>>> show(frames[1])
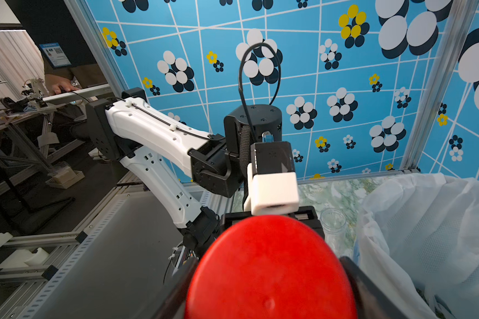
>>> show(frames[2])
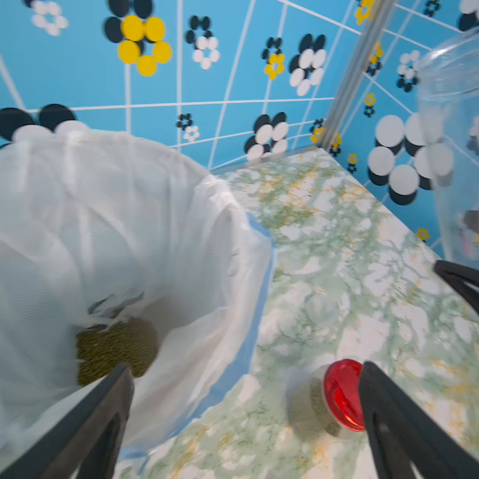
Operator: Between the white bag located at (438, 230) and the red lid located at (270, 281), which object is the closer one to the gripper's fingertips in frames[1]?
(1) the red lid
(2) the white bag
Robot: 1
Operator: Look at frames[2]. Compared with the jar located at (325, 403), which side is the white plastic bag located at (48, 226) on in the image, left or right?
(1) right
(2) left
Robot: 2
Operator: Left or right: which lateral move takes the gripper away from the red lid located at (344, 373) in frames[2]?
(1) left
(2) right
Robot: 1
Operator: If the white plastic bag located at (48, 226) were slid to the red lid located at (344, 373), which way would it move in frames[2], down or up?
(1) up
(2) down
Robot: 2
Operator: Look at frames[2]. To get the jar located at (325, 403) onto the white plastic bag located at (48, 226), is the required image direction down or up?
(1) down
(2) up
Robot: 2
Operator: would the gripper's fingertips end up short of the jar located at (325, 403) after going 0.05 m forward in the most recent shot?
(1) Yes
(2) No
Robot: 1
